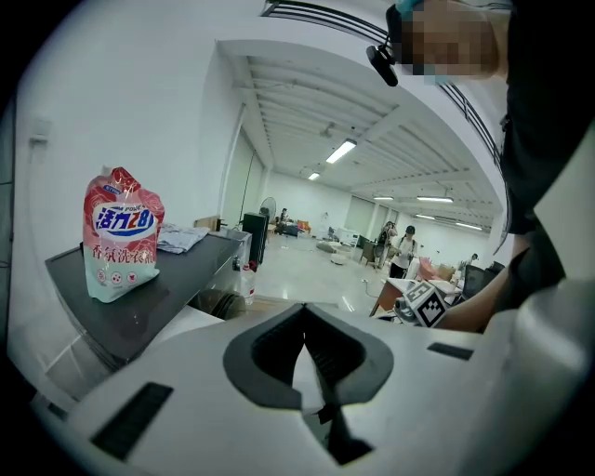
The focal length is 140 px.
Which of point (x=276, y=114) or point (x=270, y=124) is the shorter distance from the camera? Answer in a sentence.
Measured from the camera, the closer of point (x=276, y=114) and point (x=270, y=124) is point (x=276, y=114).
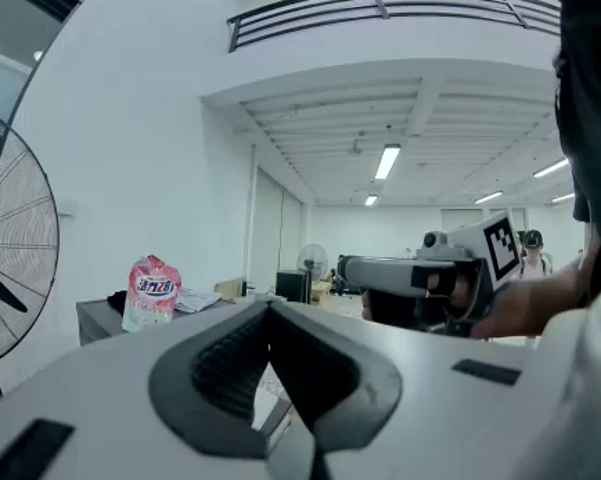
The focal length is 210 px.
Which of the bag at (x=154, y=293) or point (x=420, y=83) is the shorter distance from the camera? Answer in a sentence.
Measured from the camera, the closer of the bag at (x=154, y=293) and point (x=420, y=83) is the bag at (x=154, y=293).
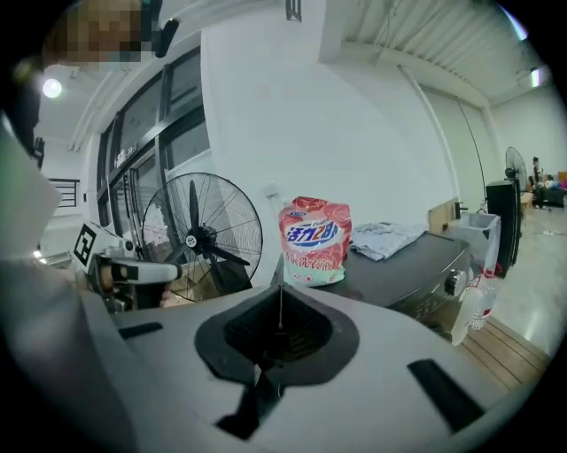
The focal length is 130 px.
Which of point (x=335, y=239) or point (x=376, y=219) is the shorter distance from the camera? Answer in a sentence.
Measured from the camera, the closer of point (x=335, y=239) and point (x=376, y=219) is point (x=335, y=239).
